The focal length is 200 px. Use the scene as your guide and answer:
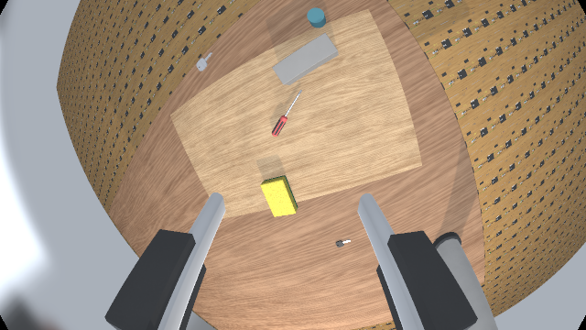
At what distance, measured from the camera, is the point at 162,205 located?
64.0cm

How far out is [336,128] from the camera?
1.308 ft

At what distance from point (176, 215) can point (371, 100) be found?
0.700 metres

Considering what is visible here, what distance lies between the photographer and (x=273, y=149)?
44.9cm

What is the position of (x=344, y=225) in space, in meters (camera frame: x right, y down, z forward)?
(0.127, 0.149, 0.476)

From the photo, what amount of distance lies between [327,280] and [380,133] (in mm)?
469

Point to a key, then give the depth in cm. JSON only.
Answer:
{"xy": [341, 243], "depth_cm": 49.2}

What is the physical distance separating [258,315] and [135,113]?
2.194 metres

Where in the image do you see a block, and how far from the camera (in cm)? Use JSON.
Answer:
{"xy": [306, 60], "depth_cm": 32.0}

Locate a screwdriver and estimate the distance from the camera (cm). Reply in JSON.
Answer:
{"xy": [283, 119], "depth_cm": 40.4}

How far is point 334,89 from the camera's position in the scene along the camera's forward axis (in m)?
0.371

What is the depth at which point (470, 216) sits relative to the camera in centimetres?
38.0

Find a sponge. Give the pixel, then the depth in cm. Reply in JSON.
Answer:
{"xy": [279, 196], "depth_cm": 45.8}

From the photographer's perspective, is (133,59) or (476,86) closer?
(476,86)

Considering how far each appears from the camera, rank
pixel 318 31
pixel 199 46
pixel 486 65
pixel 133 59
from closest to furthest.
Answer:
pixel 318 31 < pixel 486 65 < pixel 199 46 < pixel 133 59

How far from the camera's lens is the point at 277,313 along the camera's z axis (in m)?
0.722

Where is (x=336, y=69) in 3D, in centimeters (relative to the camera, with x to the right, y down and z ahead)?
(8.3, -18.3, 35.6)

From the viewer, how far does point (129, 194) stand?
69.7 centimetres

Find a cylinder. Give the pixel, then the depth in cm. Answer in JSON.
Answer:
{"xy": [316, 17], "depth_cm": 29.8}

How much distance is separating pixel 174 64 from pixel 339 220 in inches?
69.57

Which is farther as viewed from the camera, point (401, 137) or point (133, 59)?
point (133, 59)

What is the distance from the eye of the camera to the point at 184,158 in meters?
0.526
